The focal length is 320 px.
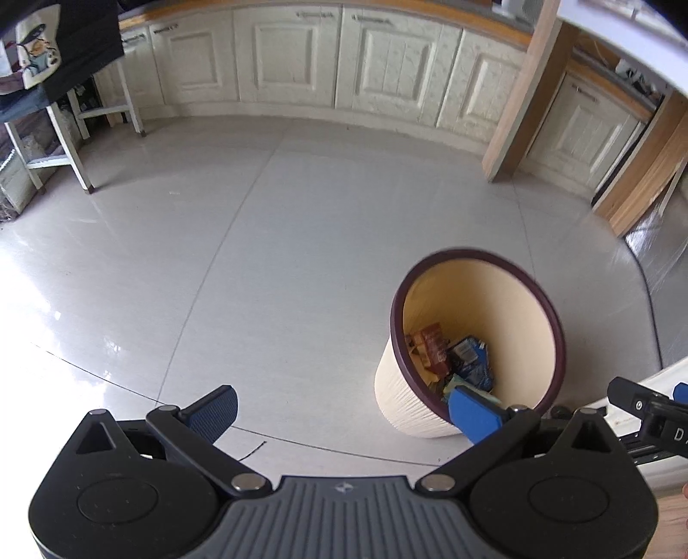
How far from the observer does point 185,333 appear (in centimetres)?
58.5

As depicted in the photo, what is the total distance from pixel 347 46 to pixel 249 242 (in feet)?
2.18

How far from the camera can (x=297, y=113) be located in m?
0.95

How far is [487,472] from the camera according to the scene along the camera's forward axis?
0.07 m

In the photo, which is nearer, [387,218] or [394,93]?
[387,218]

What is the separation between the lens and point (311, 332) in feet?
2.00

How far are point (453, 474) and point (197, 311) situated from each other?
0.64 metres

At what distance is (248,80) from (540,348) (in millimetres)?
1120

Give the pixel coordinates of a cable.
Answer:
(652,309)

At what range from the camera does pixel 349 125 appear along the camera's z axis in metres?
0.97

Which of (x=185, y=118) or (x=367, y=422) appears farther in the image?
(x=185, y=118)

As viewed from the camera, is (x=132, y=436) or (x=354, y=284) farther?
(x=354, y=284)

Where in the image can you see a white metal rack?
(66, 136)

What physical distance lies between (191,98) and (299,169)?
60.1cm

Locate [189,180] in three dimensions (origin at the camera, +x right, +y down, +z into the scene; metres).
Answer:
(-0.442, -0.384, 0.793)

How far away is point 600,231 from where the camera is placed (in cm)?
87.0

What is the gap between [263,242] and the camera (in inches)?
27.63

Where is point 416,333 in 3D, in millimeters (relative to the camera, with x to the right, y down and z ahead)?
(122, 33, 529)

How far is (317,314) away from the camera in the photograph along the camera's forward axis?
0.63 meters
